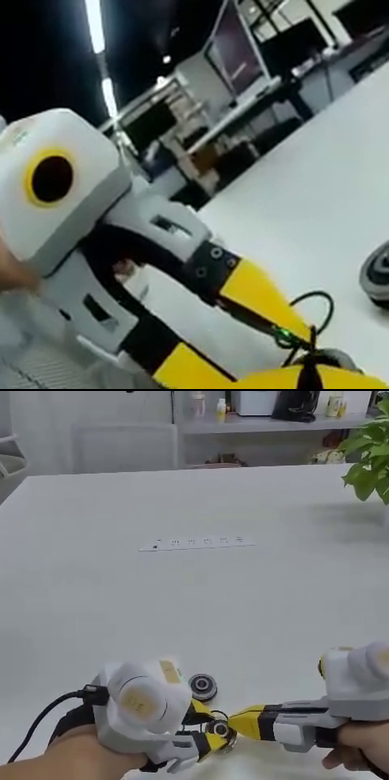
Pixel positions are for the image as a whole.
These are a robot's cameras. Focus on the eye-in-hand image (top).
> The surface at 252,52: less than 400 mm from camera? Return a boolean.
false
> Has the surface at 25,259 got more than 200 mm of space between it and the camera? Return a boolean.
false
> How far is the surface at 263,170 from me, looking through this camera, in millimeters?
Looks like 569 mm.
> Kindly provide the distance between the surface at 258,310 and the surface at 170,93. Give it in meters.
Roughly 4.418 m.
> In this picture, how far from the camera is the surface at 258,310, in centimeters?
14.1 cm.
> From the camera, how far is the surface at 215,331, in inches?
10.0 in, roughly.
